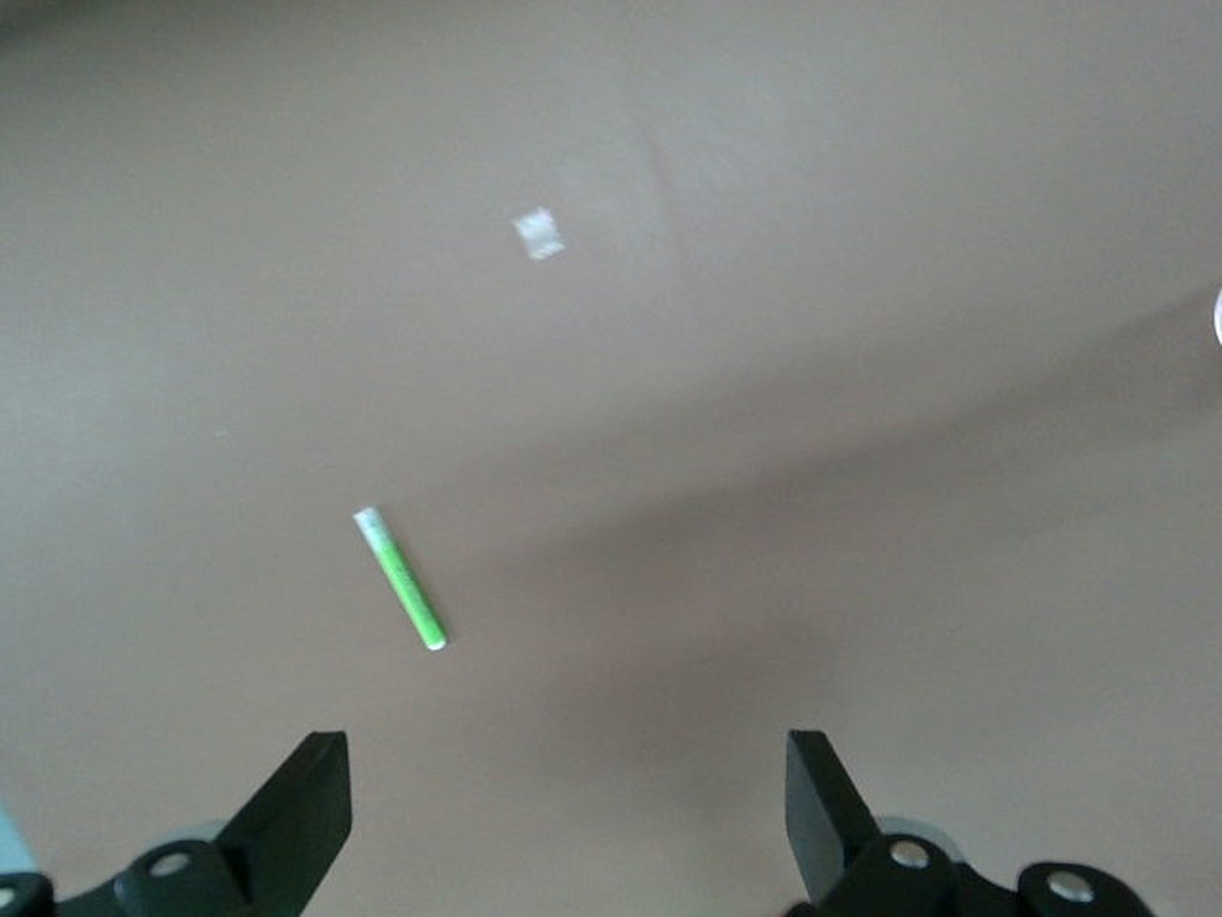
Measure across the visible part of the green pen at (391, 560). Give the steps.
Physical size ~ 13.4 cm
Edge pixels: (362, 509), (440, 647)
Size in the image = sqrt((440 - 362)**2 + (647 - 509)**2) = 159 px
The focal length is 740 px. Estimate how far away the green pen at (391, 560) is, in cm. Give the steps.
Depth = focal length * physical size / size in the image = 740 * 13.4 / 159 = 62.4 cm
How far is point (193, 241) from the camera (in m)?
0.557
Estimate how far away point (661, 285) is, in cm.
53.8
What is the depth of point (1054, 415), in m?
0.538
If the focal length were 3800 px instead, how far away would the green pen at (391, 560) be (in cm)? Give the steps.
Depth = focal length * physical size / size in the image = 3800 * 13.4 / 159 = 320.3 cm
